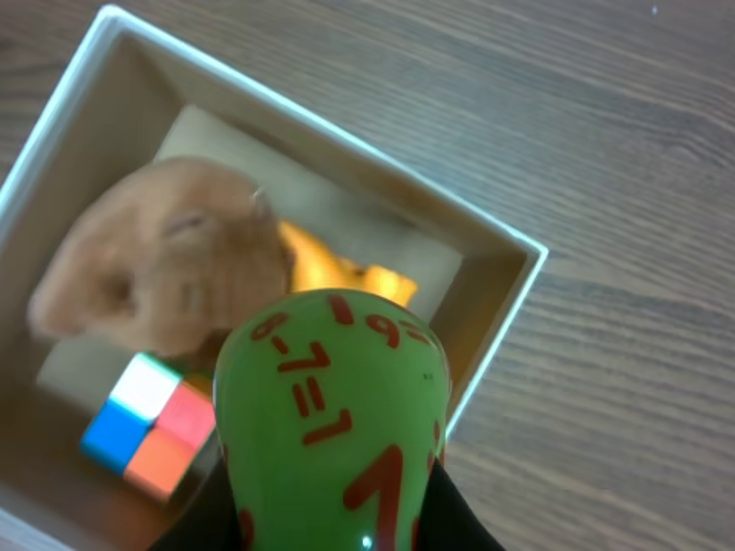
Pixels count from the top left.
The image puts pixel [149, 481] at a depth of 22 cm.
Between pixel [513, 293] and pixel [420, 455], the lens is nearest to pixel [420, 455].
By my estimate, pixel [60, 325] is 20 cm from the camera.
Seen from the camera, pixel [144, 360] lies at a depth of 22 cm.
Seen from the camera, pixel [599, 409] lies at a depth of 30 cm.
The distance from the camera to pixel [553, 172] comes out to 29 cm.
